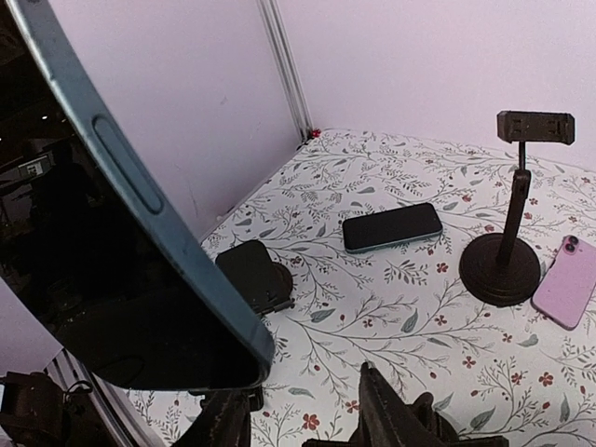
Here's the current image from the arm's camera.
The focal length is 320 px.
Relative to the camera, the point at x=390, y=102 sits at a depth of 24.7 inches.
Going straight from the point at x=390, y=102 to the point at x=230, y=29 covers 14.7 inches.
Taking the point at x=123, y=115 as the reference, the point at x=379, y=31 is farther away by 2.8 inches.
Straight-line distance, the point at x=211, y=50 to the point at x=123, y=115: 8.8 inches.
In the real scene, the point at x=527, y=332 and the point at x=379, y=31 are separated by 22.3 inches, point to point.
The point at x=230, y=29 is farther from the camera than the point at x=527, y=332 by 11.5 inches.
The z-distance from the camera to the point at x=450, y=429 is 9.2 inches.
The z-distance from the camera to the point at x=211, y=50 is 21.8 inches.
